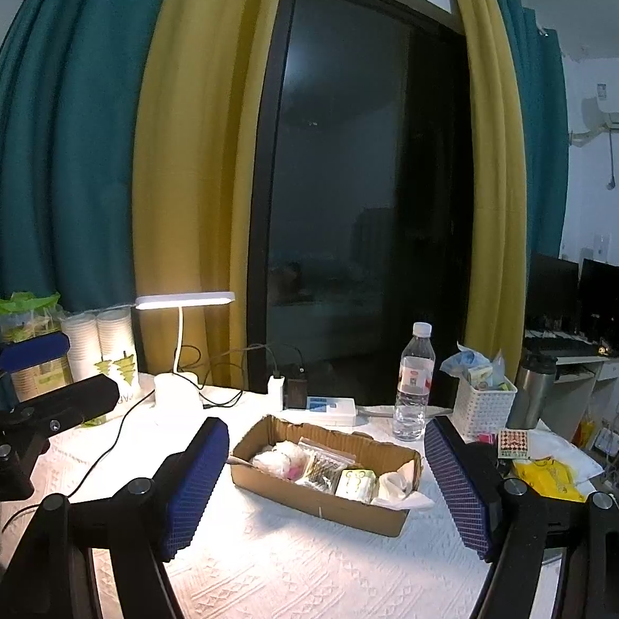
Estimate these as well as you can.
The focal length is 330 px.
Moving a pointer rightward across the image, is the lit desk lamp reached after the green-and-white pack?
No
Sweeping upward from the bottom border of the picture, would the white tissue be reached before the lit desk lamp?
Yes
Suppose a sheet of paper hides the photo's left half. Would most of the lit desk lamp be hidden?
Yes
